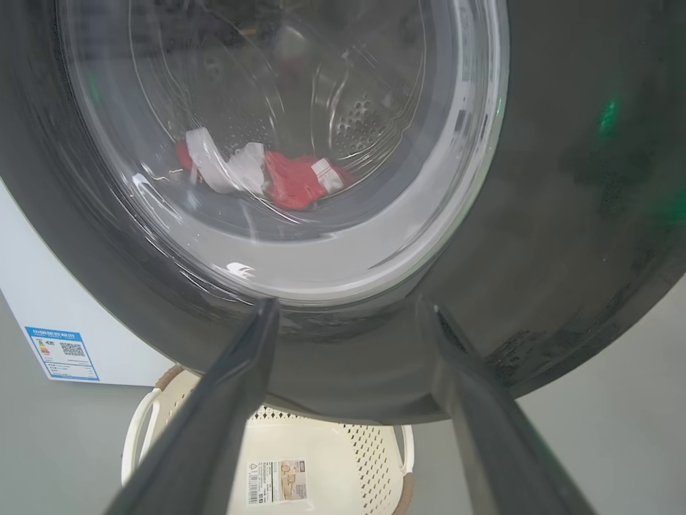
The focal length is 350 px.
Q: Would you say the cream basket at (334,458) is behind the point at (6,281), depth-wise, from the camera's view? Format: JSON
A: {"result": true}
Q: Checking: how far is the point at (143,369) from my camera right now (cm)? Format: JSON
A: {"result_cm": 50.1}
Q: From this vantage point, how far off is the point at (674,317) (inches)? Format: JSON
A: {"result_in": 39.9}
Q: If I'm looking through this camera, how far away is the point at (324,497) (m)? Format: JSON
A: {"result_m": 0.465}
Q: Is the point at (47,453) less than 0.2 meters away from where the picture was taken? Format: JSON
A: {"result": false}
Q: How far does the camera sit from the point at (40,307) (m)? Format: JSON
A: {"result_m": 0.419}
